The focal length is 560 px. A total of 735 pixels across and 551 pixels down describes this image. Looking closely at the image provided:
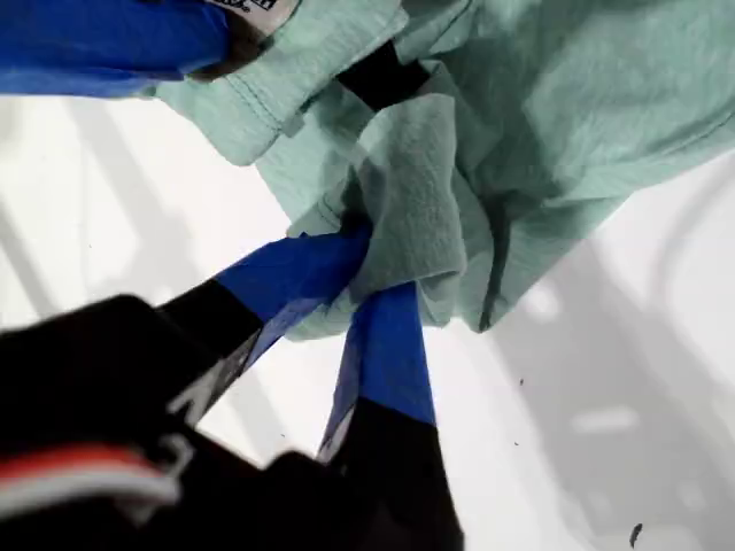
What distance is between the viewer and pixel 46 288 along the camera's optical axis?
41.2cm

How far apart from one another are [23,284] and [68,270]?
0.069m

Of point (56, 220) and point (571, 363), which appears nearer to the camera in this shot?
point (571, 363)

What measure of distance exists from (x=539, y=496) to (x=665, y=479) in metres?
0.051

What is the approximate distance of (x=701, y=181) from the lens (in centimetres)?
16.6

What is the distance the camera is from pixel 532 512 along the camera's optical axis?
9.35 inches

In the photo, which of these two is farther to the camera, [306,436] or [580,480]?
[306,436]

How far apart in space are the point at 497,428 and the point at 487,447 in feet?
0.041

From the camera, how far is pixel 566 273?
19.5cm

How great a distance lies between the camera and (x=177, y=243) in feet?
1.043

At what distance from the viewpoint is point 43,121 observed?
358 mm

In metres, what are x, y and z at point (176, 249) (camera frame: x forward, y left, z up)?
(0.320, 0.107, 0.015)

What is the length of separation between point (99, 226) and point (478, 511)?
0.276 meters

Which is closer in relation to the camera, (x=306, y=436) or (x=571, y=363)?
(x=571, y=363)

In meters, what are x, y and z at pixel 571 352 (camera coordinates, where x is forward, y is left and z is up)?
(0.201, -0.073, -0.027)

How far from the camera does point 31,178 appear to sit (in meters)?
0.382

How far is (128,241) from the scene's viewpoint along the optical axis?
1.122ft

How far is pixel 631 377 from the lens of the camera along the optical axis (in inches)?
7.62

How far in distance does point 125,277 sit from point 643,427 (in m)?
0.296

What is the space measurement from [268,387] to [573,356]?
0.165 meters

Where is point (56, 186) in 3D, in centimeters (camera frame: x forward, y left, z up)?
(36.8, 19.9, 5.8)
